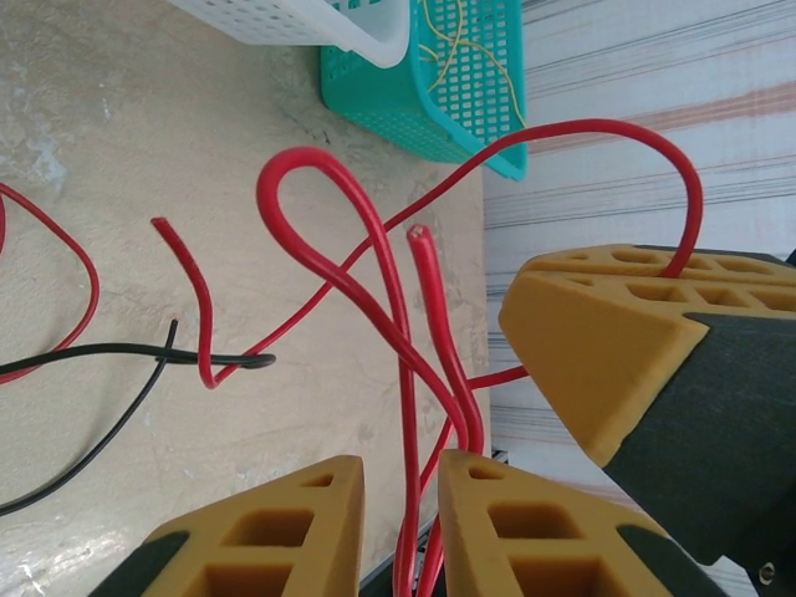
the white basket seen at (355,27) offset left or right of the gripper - 2.2 centimeters left
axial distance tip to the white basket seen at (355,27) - 21.7 centimeters
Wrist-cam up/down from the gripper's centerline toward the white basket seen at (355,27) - up
